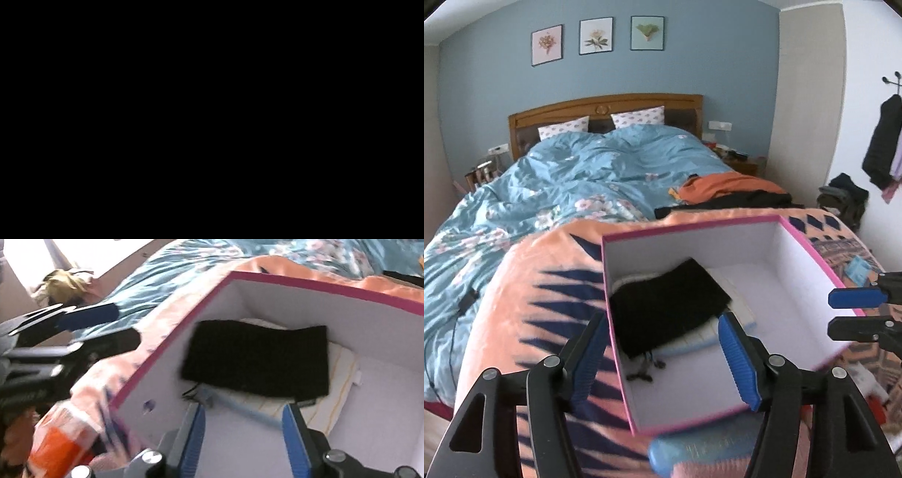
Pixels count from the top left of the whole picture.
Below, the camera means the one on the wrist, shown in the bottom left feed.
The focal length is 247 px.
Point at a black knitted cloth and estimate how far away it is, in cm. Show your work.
Position in the image: (256, 361)
Opposite edges: (184, 356), (329, 364)
Span in the image = sqrt((329 - 184)**2 + (364 - 356)**2) = 145 px
Actual span ~ 17.1 cm
Depth = focal length * actual span / span in the image = 247 * 17.1 / 145 = 29.1 cm
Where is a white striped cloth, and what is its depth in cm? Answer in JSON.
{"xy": [339, 377], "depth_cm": 26.8}
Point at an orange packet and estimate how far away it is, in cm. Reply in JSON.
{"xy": [56, 450], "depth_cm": 26.2}
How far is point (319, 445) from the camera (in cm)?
8.5
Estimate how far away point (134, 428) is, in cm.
25.6
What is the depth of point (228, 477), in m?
0.237
